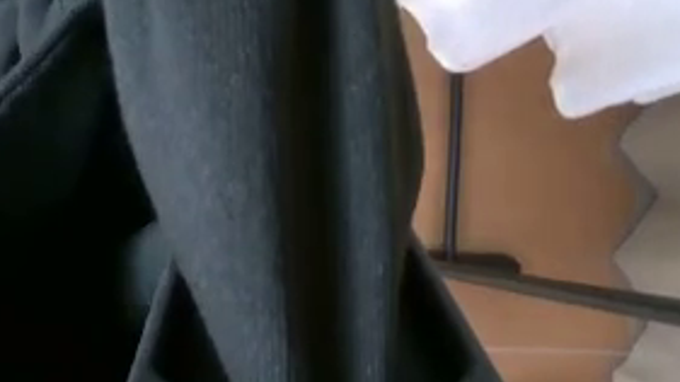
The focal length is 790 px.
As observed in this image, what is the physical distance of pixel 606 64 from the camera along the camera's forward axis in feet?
2.75

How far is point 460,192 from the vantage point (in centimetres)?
135.2

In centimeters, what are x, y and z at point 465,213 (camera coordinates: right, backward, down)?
(20.2, -135.1, 3.7)

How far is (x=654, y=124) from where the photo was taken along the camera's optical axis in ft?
4.39

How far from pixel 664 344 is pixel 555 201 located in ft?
0.93

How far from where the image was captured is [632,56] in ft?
2.61

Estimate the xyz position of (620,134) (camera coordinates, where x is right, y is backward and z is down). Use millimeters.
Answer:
(475, -1435, -100)

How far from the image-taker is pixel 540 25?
0.88 m

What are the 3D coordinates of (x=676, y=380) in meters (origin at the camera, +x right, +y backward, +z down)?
(0.515, -1.310, 0.295)

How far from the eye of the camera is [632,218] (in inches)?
56.49

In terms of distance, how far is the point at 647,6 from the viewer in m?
0.76

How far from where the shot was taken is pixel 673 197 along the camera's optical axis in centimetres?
137.8

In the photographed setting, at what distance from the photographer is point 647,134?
1.37m
